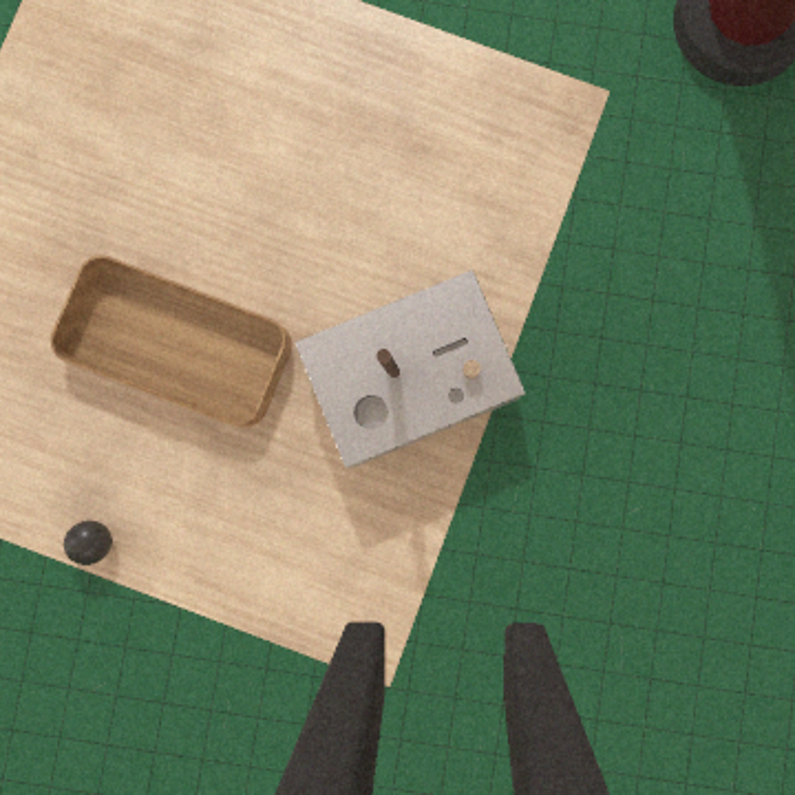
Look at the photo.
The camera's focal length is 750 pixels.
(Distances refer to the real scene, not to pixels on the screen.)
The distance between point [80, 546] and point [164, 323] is 5.7in.
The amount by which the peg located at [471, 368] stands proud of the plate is 0.4in.
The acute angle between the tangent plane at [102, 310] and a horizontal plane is 0°.
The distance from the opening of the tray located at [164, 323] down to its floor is 0.8in.
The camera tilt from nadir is 6°.
